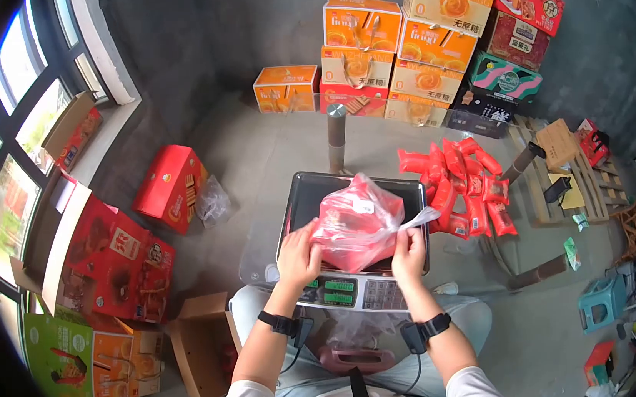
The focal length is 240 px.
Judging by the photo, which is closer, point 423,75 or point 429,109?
point 423,75

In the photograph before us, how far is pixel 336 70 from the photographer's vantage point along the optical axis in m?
1.203

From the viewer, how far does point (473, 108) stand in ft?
3.950

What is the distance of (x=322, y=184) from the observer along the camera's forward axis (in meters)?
0.600

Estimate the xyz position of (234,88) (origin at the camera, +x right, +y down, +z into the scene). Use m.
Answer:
(-0.676, -0.854, 1.640)

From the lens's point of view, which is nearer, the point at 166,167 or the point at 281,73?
the point at 166,167

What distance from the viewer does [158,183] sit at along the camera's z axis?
101.1 cm

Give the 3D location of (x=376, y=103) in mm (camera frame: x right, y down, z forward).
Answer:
(359, -595, 1362)

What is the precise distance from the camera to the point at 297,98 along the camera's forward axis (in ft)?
4.680

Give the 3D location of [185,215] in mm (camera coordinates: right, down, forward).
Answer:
(-712, 97, 1126)

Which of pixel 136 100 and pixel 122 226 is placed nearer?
pixel 122 226

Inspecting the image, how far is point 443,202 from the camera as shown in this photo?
1.820ft

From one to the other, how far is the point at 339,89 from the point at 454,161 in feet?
3.089

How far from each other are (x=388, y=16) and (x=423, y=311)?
4.014 ft

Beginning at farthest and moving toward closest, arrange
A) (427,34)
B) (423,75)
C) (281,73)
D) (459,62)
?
(281,73)
(423,75)
(459,62)
(427,34)

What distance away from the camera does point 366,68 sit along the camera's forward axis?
115.6 cm

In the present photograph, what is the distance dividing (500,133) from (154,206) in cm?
235.9

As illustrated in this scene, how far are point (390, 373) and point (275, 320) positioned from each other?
13.70 inches

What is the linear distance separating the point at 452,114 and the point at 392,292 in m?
1.314

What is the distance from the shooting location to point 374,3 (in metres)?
0.926

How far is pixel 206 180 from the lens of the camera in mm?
1211

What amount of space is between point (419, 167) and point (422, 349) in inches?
20.51

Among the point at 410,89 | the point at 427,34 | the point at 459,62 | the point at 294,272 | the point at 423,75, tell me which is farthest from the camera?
the point at 410,89
